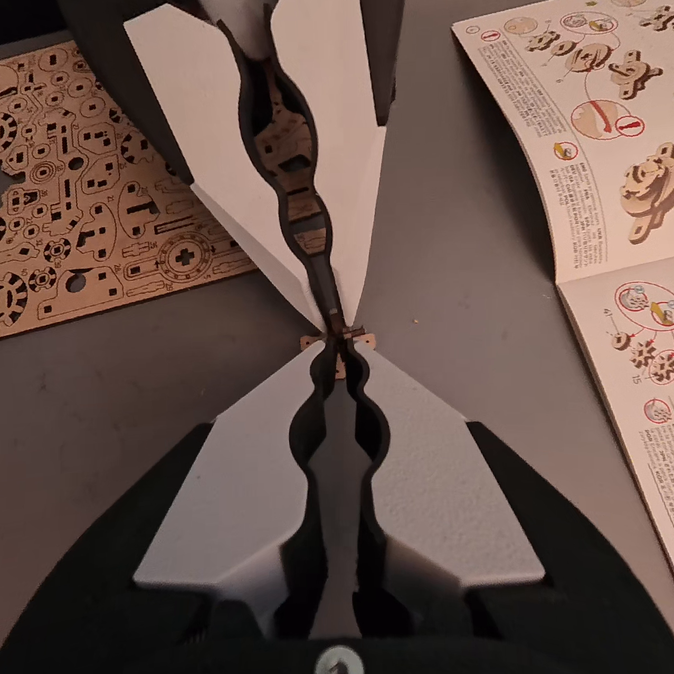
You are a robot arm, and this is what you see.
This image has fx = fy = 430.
A string stretched from the point at (313, 237) to the laser-cut wooden parts sheet at (59, 200) would measure 12.5 cm.
Straight-line distance, the point at (64, 652) to the point at (295, 297): 11.3 cm.
Relative to the camera, the laser-cut wooden parts sheet at (59, 200) sits at a depth of 21.1 cm.
In this image, the depth of the point at (264, 54) is roughly 15.6 cm.
Straight-line distance, the point at (156, 208) to the point at (264, 54): 8.4 cm.
The point at (64, 652) sits 5.3 cm from the camera.
The point at (313, 237) is at a depth of 18.8 cm.
From the lens, the point at (156, 208) is about 20.3 cm away.
